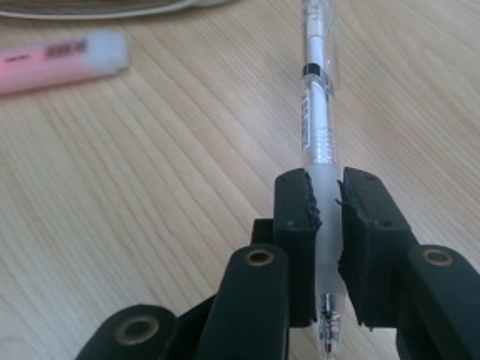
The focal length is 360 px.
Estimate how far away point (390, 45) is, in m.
0.194
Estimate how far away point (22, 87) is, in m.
0.191
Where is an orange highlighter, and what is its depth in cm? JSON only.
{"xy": [34, 65], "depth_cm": 18.6}
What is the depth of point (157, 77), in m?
0.196
